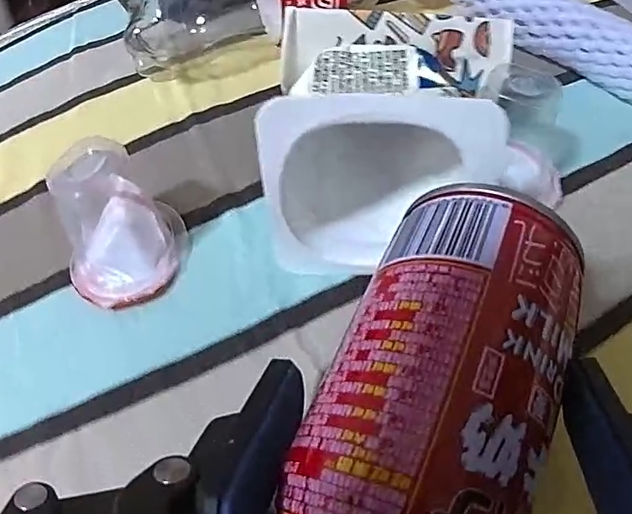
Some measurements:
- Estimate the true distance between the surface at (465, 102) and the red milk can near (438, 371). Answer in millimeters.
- Roughly 65 mm in a straight line.
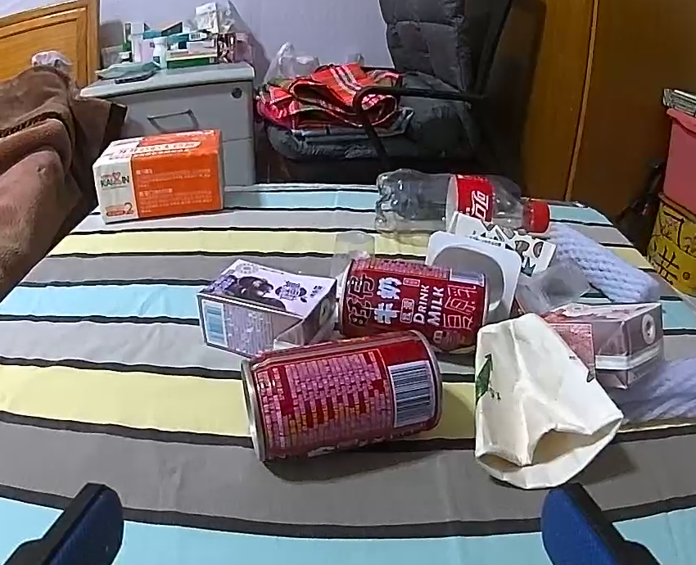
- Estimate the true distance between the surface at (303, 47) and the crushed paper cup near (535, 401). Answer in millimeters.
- Roughly 1500 mm in a straight line.
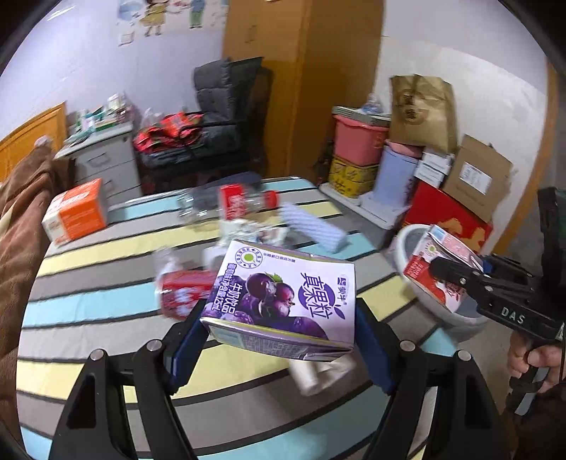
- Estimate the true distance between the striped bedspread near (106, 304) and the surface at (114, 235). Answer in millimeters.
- Roughly 143 mm in a straight line.
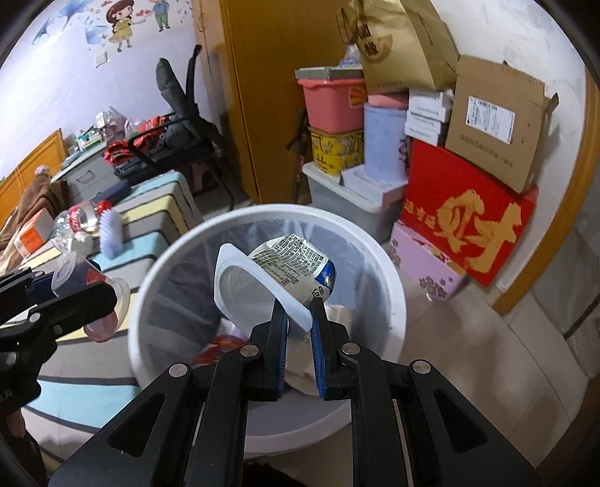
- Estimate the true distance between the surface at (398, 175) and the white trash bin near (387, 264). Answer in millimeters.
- Roughly 626 mm in a straight line.
